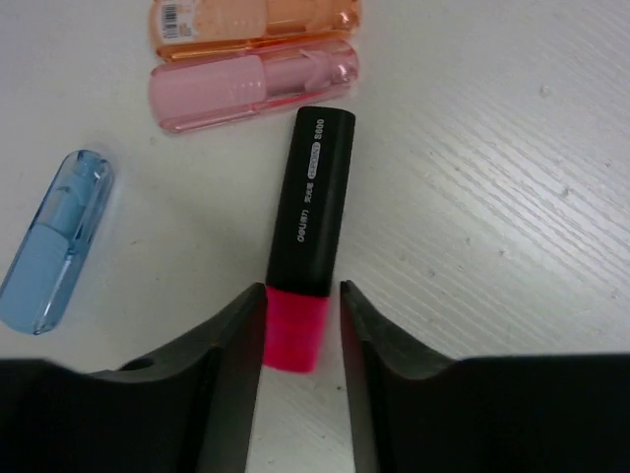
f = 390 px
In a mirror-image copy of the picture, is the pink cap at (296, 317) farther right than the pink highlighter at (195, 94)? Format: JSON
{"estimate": "no"}

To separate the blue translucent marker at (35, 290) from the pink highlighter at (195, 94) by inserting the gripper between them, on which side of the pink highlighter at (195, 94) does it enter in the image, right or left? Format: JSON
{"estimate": "left"}

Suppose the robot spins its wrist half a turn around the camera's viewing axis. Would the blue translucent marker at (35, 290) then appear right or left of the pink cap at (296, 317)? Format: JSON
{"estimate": "right"}

